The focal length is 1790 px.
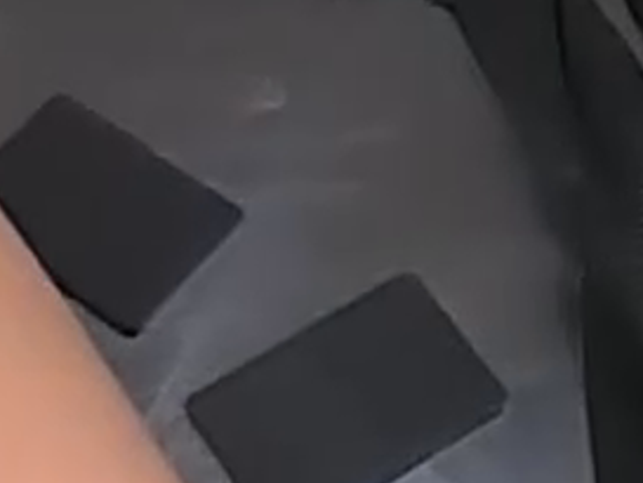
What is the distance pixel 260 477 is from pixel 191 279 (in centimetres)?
4.4

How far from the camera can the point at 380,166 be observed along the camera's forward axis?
1.199 ft

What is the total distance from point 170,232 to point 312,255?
2.9 centimetres

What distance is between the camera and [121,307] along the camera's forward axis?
0.349 meters

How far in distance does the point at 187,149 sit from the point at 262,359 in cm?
5.2

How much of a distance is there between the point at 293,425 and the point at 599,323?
0.209 ft

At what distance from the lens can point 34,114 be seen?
14.74 inches

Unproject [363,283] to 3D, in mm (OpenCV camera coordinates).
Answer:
(8, 8, 349)

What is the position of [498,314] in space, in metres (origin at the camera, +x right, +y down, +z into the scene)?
(0.034, 0.014, 0.345)

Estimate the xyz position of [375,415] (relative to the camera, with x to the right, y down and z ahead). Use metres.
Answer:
(0.010, 0.033, 0.337)

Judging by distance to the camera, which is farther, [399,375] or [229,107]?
[229,107]

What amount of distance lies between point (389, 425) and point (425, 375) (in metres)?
0.012

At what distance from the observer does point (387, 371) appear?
34.1cm

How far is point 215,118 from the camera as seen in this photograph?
14.74 inches

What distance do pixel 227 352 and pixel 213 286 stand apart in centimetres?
1.5

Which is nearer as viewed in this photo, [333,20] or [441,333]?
[441,333]

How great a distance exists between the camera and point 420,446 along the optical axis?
0.334 m

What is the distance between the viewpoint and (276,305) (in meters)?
0.348

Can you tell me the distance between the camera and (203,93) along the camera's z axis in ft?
1.241

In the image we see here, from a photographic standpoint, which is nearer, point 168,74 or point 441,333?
point 441,333

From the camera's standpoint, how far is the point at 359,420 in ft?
1.104
